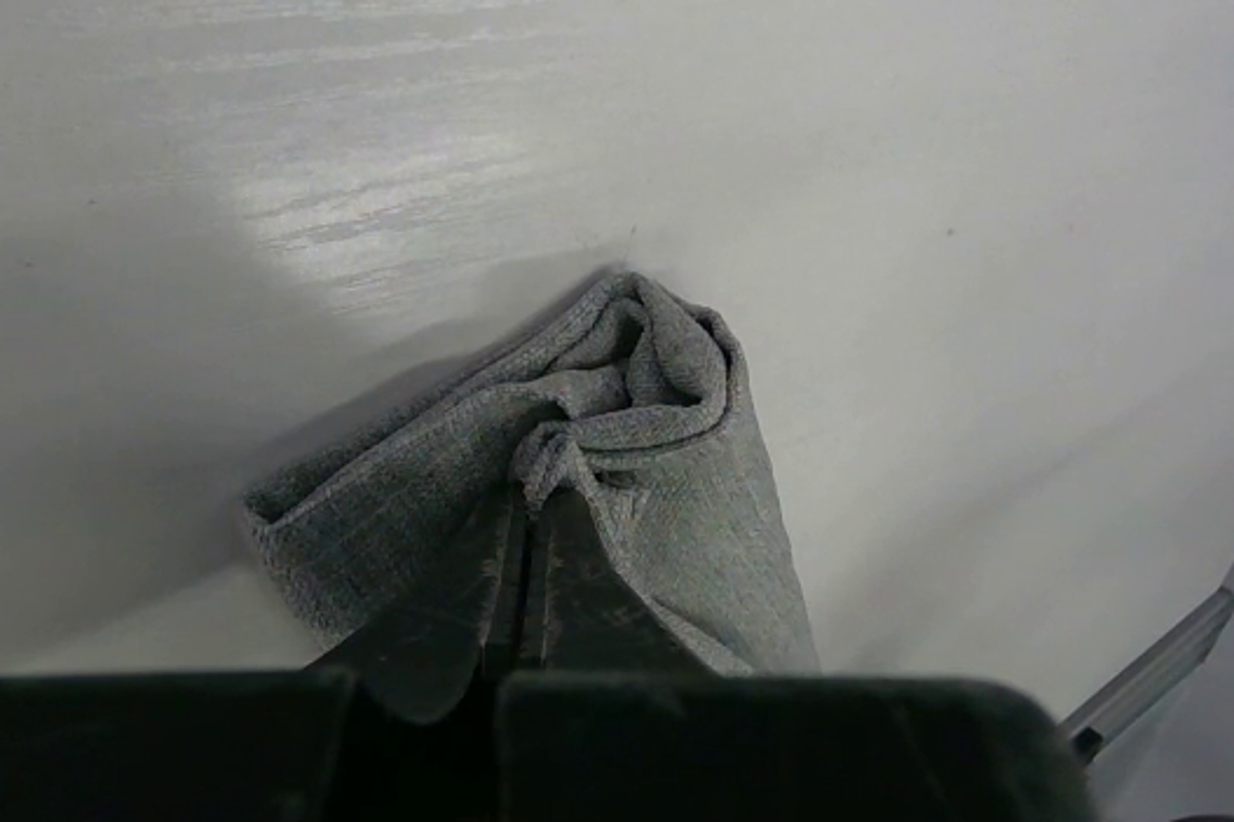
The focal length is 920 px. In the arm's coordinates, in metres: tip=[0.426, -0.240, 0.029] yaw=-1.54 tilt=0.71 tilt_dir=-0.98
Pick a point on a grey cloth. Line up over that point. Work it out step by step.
Grey cloth: at (621, 401)
Spot straight below the gripper: (495, 465)
Gap right in the image ≈ 0.017 m
Gap up in the image ≈ 0.011 m
Image right, in the arm's axes = (cos(yaw), sin(yaw)) = (cos(-1.54), sin(-1.54)) = (0.031, -1.000)
Image up, in the arm's axes = (-sin(yaw), cos(yaw)) = (1.000, 0.031)
Move = gap right × image right + gap up × image up = 0.017 × (0.031, -1.000) + 0.011 × (1.000, 0.031) = (0.012, -0.017) m
Goal = tip + move = (0.426, -0.240) + (0.012, -0.017) = (0.438, -0.257) m
Distance to move = √(0.012² + (-0.017)²) = 0.021 m
Lined up to begin with (within 0.02 m)? 0.021 ≥ 0.02, so no
